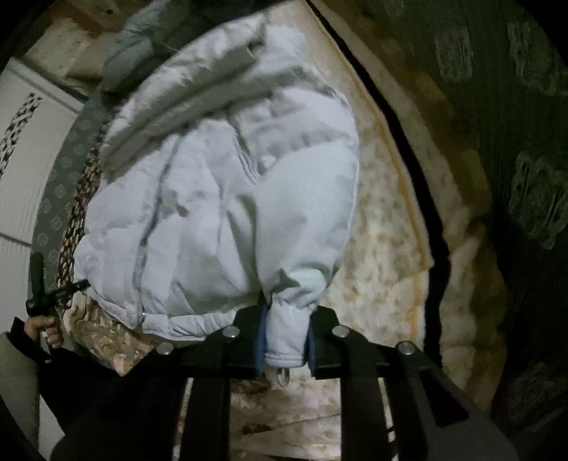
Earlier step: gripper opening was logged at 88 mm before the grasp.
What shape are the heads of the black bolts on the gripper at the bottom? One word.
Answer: Round
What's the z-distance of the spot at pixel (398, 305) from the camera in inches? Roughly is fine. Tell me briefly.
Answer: The spot at pixel (398, 305) is at a depth of 6 in.
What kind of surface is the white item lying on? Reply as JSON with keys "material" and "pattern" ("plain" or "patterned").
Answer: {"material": "fabric", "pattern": "patterned"}
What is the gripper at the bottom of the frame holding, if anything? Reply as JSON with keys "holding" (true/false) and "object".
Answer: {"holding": true, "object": "white cloth"}
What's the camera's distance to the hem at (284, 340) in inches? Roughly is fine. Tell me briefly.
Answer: Measured from the camera, the hem at (284, 340) is 3 in away.
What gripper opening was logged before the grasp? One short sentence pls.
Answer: The gripper opening was logged at 88 mm.
